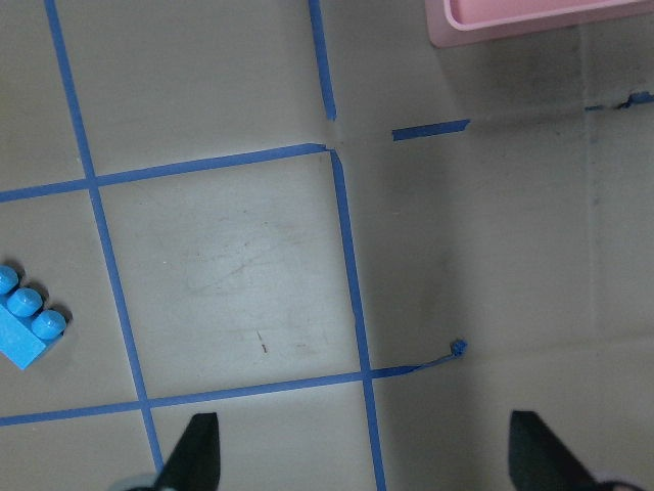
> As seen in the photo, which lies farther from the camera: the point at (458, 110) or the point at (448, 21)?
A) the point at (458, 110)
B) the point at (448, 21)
A
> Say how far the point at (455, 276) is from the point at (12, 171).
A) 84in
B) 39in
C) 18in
C
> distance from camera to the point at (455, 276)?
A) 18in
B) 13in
A
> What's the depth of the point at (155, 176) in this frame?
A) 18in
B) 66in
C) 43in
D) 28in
A
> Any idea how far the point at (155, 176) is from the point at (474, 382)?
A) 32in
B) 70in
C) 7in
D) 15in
D
